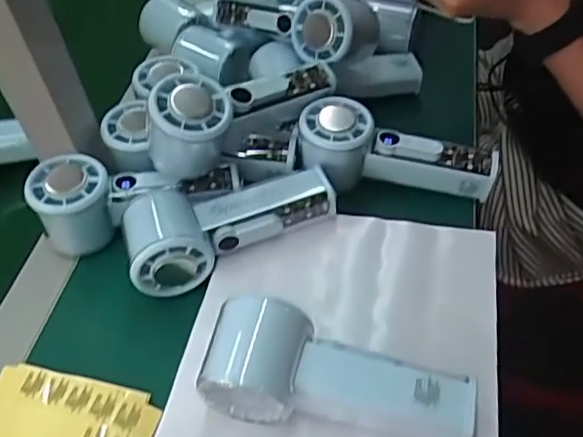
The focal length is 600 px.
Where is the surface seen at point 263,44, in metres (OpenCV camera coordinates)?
(-0.026, -0.163, 0.561)

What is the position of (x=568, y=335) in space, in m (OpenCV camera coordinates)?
(0.418, 0.176, 0.903)

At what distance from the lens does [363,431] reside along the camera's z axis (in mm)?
343

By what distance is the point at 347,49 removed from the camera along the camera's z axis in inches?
20.25

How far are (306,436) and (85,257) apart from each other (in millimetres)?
232

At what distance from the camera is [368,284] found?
427mm

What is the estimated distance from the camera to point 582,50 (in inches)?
20.04

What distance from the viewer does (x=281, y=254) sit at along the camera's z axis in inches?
17.32

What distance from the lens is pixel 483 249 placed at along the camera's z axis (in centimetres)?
44.1

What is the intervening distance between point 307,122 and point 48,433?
27.9 centimetres

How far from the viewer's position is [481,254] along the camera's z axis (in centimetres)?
43.5

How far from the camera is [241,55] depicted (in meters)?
0.557

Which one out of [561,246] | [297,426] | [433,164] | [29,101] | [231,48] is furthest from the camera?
[561,246]

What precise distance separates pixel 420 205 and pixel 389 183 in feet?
0.105

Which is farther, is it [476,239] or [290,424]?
[476,239]

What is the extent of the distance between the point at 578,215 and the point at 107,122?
521 millimetres

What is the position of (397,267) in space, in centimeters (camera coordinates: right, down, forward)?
(7.7, 3.5, 43.3)

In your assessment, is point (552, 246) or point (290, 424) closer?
point (290, 424)

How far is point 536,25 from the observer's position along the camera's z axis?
1.641 ft

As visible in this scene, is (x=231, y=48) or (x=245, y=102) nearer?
(x=245, y=102)

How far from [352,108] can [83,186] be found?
8.34 inches

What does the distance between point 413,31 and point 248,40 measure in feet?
0.555

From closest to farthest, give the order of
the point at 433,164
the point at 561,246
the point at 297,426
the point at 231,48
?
the point at 297,426 < the point at 433,164 < the point at 231,48 < the point at 561,246
